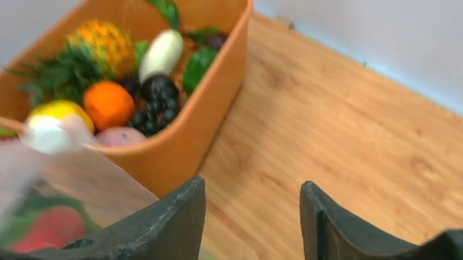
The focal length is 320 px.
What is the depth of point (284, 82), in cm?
65.2
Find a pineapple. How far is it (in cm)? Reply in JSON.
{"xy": [94, 59], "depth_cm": 45.7}
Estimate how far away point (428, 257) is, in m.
0.040
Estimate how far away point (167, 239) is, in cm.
9.7
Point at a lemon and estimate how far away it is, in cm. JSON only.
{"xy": [59, 107], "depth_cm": 42.1}
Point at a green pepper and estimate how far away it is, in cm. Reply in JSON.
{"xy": [203, 58], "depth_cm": 53.4}
